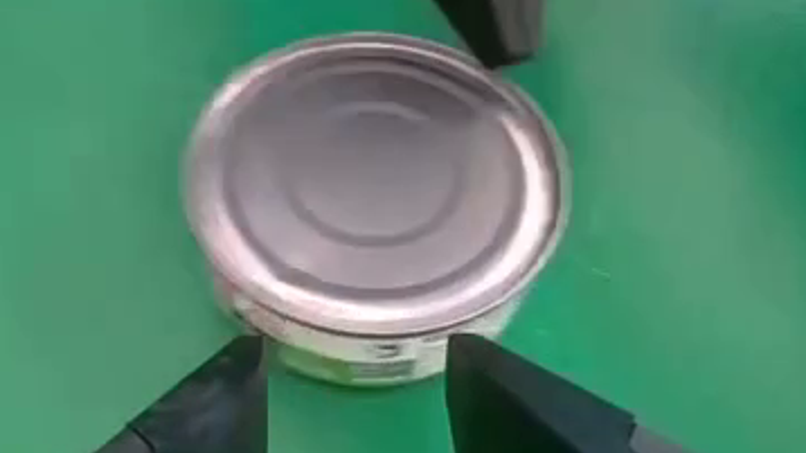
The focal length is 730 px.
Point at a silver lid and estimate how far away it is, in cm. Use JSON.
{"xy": [379, 161], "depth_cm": 16.5}
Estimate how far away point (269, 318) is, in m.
0.154
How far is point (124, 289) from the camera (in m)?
0.191
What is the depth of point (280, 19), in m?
0.246
